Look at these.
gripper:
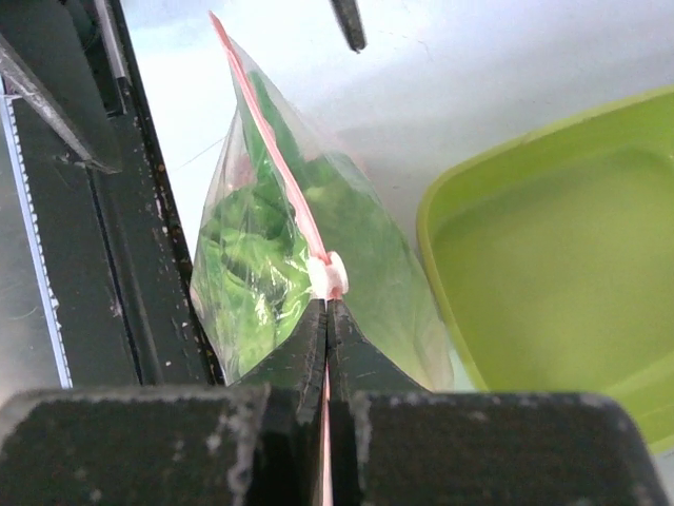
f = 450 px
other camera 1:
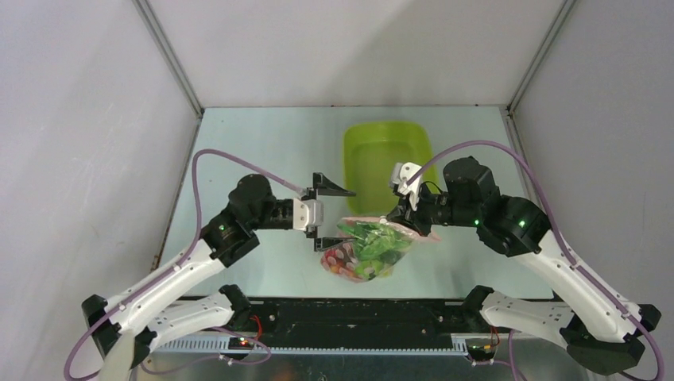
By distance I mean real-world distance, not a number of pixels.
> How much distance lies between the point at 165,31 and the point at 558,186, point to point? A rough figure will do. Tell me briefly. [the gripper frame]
Looks like 46cm.
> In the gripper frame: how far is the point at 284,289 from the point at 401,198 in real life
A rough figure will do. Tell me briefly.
Roughly 32cm in a straight line.
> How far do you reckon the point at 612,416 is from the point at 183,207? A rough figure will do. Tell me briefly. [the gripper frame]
Somewhere around 46cm.
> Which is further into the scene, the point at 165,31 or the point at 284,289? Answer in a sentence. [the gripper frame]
The farther one is the point at 165,31.
